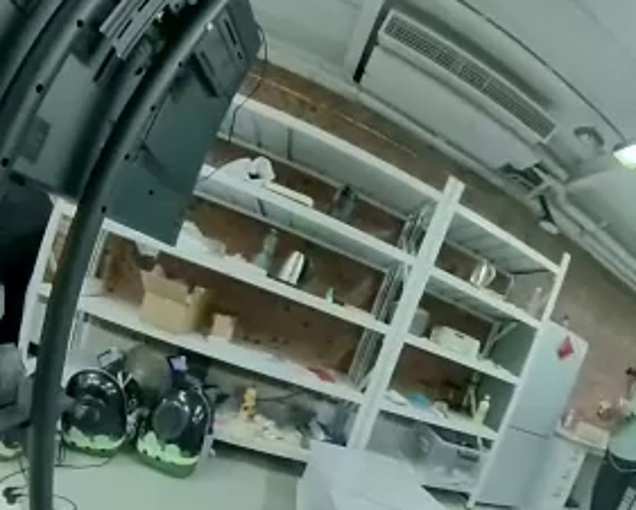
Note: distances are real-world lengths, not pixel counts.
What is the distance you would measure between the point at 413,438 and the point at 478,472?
0.572 metres

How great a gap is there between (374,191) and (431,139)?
65.4cm

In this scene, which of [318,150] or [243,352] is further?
[318,150]

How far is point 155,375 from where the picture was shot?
69.98 inches

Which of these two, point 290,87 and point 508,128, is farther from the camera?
point 290,87

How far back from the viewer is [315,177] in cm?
259.0

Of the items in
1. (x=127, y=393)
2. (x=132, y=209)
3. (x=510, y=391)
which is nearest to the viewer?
(x=132, y=209)

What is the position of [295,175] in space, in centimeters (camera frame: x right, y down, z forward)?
(-16.6, -55.8, 259.1)

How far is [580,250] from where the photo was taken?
9.070ft

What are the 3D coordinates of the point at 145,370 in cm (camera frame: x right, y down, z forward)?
(-92.2, 53.7, 174.7)

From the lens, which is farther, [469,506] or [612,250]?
[612,250]

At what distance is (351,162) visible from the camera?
2.110 metres

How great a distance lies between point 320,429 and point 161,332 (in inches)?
42.80

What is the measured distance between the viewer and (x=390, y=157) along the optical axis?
268.3 cm

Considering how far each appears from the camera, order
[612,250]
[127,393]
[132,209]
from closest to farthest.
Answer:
[132,209] → [127,393] → [612,250]

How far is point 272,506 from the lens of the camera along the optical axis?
1403 mm

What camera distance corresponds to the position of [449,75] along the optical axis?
203.8 centimetres

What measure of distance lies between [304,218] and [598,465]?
350.3 centimetres

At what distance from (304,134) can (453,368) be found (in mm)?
1993

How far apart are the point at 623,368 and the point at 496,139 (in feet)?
9.651

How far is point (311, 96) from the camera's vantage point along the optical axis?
2693 millimetres

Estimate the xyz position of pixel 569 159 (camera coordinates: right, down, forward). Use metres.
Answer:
(1.936, -0.924, 2.394)

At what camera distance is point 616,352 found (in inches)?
105.31
